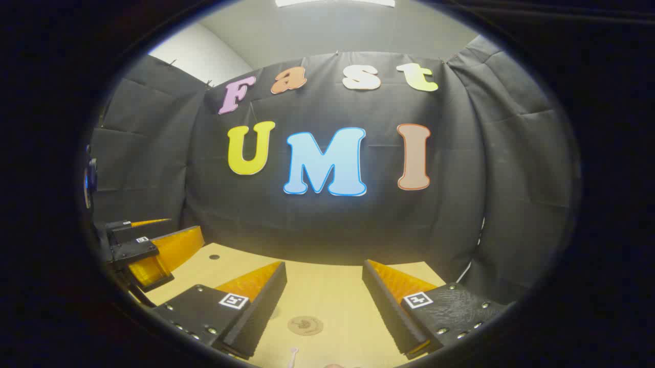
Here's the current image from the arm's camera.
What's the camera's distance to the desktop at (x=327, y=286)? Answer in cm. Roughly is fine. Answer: 48
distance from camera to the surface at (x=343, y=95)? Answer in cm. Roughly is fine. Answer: 66
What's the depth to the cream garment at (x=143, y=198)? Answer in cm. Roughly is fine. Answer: Not in frame.
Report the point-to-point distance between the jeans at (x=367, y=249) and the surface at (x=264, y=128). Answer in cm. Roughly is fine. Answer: Not in this picture.
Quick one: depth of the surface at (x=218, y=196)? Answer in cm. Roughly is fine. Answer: 77
